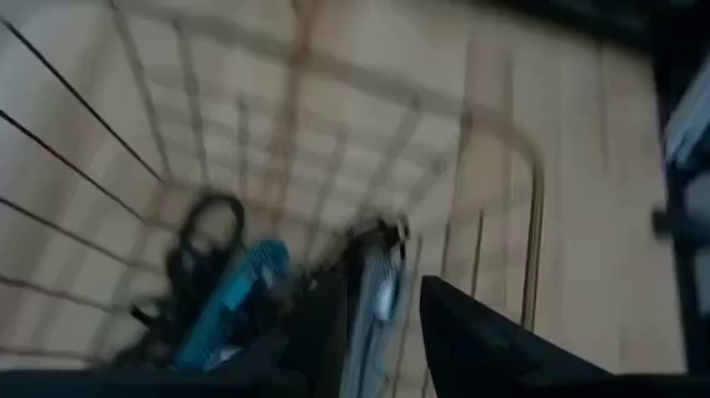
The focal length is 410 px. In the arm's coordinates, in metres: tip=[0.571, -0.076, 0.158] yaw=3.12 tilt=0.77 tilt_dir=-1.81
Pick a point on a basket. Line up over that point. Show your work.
Basket: at (334, 144)
Spot straight below the gripper: (318, 356)
Error right in the image ≈ 0.005 m
Error up in the image ≈ 0.153 m
Image right, in the arm's axes = (cos(yaw), sin(yaw)) = (cos(3.12), sin(3.12)) = (-1.000, 0.022)
Image up, in the arm's axes = (-sin(yaw), cos(yaw)) = (-0.022, -1.000)
Move = error right × image right + error up × image up = 0.005 × (-1.000, 0.022) + 0.153 × (-0.022, -1.000) = (-0.008, -0.153) m
Goal = tip + move = (0.571, -0.076) + (-0.008, -0.153) = (0.563, -0.229) m
Distance to move = √((-0.008)² + (-0.153)²) = 0.153 m
Lined up already (within 0.02 m)? 0.153 ≥ 0.02, so no
